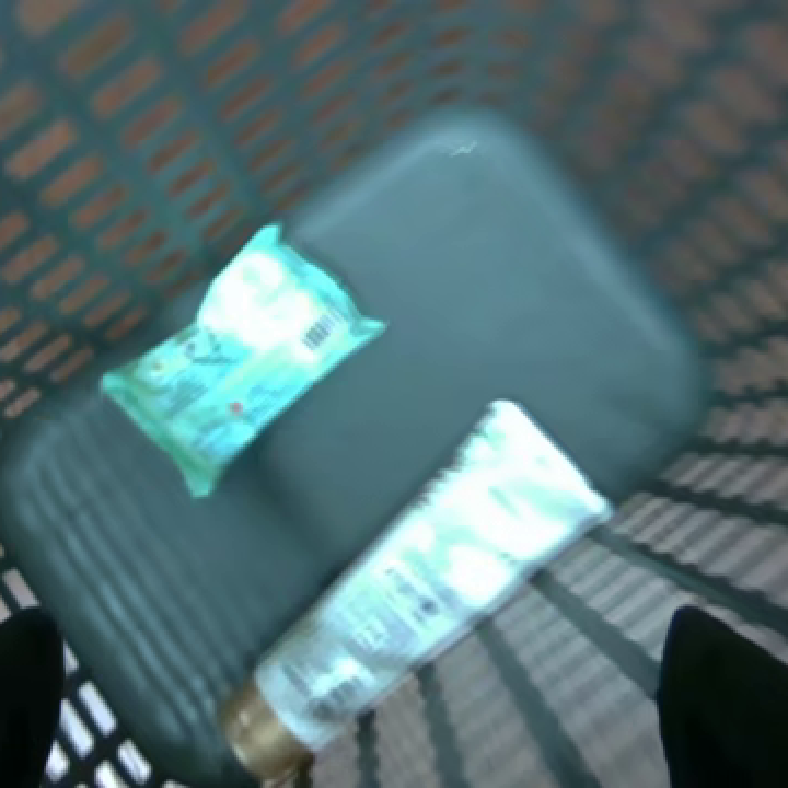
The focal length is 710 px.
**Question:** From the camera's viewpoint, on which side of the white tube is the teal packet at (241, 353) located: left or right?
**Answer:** Left.

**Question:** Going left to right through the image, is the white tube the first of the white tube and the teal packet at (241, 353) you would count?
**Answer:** No.

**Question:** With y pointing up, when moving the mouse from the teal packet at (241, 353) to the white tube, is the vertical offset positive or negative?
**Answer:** Negative.

